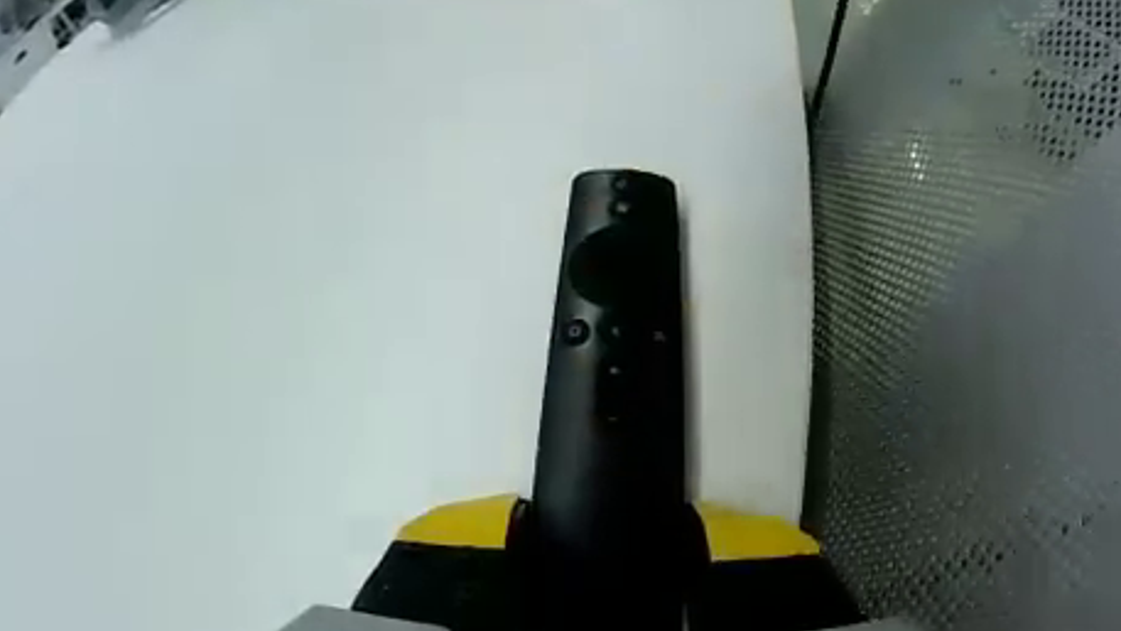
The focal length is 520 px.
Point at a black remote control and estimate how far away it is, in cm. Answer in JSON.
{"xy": [602, 526], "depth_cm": 9.8}
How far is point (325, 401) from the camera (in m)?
0.136
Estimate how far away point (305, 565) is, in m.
0.103
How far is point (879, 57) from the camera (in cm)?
19.8
